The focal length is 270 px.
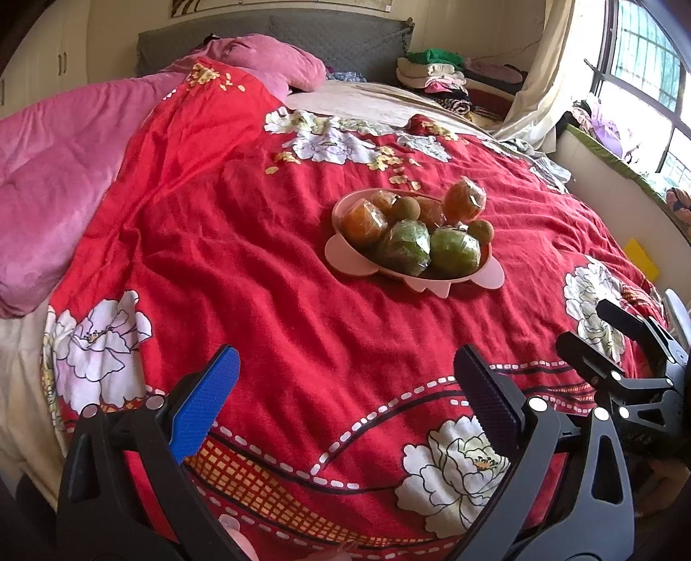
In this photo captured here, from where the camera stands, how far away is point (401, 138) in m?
0.432

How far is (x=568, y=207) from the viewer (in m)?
0.362

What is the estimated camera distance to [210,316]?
15.2cm

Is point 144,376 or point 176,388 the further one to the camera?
point 144,376

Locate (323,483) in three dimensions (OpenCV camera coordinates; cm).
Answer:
(-1.1, 10.4, 10.3)

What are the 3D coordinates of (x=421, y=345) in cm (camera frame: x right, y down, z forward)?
(5.2, 4.7, 17.2)

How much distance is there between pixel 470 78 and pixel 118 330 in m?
2.074

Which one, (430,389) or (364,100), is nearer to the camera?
(430,389)

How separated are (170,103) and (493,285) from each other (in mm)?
447

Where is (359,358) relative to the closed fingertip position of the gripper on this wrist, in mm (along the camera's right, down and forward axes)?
(9, 17, 30)

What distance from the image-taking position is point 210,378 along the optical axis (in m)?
0.082

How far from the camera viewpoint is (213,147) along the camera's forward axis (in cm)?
31.4

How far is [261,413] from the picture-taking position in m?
0.122

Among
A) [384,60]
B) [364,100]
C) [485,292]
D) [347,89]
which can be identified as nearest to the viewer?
[485,292]

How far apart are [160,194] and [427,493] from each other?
1.200 ft

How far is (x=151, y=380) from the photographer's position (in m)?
0.120

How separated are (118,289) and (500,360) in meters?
0.310

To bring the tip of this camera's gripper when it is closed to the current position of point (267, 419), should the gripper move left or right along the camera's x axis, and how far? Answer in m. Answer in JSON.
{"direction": "left", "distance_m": 0.040}

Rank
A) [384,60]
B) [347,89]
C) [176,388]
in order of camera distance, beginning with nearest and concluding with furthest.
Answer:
[176,388], [347,89], [384,60]

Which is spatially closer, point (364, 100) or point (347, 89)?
point (364, 100)

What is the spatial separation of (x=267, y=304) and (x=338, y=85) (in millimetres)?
1471

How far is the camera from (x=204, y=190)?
0.259 m

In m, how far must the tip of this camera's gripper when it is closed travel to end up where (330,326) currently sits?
0.040

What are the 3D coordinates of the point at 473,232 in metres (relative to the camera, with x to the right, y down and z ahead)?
(0.119, -0.040, 0.224)

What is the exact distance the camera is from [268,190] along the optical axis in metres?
0.258

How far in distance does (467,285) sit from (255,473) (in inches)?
8.08

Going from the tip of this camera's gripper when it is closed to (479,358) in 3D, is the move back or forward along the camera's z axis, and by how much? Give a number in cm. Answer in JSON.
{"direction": "back", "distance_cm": 4.0}
